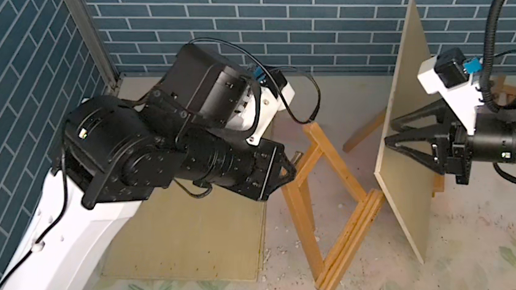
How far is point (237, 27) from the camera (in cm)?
114.3
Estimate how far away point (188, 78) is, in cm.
39.3
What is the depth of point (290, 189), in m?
0.583
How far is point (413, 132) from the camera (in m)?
0.529
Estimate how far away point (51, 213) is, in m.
0.357
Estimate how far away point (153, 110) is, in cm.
40.5
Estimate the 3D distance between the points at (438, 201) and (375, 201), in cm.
29.3
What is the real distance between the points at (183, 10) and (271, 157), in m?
0.747
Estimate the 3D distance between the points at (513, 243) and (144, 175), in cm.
82.5
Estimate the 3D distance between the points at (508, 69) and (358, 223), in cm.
77.5
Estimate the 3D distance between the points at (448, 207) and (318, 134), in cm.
50.1
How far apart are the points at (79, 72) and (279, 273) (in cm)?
70.0
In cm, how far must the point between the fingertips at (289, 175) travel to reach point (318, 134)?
7.1
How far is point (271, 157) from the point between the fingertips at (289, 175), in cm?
11.0
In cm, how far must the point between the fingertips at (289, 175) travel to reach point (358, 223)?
20.7
